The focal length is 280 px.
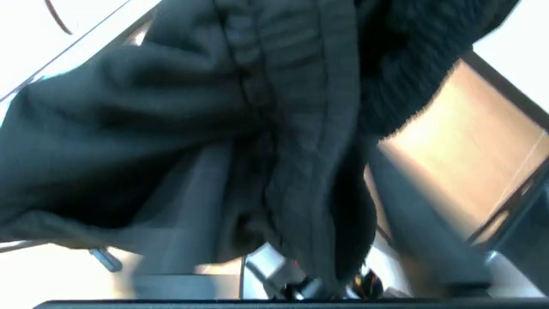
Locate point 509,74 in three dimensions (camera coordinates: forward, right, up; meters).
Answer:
(1.304, 1.123, 0.376)

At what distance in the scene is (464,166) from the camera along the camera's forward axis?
1.323 meters

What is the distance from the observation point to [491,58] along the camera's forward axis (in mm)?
1312

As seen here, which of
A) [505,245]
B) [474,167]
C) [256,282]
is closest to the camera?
[505,245]

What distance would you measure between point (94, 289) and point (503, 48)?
6.524 feet

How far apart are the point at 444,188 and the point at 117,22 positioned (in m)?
1.654

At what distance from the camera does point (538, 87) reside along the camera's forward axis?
4.155ft

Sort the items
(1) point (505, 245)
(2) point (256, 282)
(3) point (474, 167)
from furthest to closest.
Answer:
1. (3) point (474, 167)
2. (2) point (256, 282)
3. (1) point (505, 245)

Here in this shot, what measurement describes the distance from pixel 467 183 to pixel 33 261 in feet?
6.141

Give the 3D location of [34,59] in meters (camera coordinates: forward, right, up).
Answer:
(1.106, -0.936, 0.375)

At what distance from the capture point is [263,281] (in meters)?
0.887

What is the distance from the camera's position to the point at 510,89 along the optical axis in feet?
4.416

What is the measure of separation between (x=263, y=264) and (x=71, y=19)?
119.5cm

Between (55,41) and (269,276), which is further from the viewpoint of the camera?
(55,41)

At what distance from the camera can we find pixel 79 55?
45.96 inches

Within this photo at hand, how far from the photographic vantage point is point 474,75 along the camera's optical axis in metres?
1.402

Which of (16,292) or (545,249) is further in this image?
(16,292)

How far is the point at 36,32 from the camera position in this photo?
103.5cm

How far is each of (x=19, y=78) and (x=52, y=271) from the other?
769 millimetres

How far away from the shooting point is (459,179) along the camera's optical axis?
131.0 centimetres

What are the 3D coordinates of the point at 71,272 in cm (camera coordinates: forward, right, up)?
(106.5, -76.3, -45.4)

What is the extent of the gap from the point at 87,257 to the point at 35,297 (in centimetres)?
21.2
